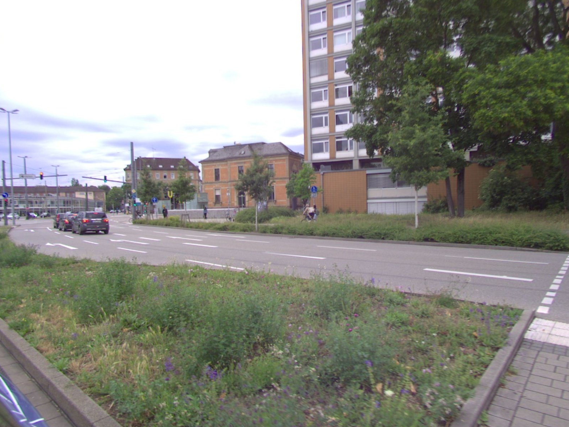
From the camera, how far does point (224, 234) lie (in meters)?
26.0

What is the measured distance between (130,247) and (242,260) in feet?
27.1

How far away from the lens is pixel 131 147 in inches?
1942

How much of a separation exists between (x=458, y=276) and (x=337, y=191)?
2991 cm

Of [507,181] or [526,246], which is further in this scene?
[507,181]

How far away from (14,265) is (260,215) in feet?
80.1

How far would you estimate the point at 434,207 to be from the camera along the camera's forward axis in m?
31.9

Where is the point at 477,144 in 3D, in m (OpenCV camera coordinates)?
(10.02, -3.51, 18.38)

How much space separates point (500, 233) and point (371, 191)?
75.9ft

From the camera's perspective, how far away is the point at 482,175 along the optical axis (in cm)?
3128

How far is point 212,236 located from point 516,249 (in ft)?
58.3

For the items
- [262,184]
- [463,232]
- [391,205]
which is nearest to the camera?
[463,232]

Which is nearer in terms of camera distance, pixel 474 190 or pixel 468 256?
pixel 468 256

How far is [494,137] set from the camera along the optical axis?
18.1m

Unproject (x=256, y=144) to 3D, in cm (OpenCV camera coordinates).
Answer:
(-551, -1347, 7212)

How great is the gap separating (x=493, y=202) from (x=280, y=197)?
41824mm

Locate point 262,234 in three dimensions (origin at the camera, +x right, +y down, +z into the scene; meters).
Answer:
(-1.40, 1.28, 22.91)

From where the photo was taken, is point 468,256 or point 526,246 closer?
point 468,256

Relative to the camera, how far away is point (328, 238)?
1888cm

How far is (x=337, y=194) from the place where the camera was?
1482 inches

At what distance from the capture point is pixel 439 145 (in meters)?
15.1

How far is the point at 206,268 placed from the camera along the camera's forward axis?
9833 millimetres

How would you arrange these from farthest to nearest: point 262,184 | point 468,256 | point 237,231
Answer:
point 237,231 > point 262,184 > point 468,256
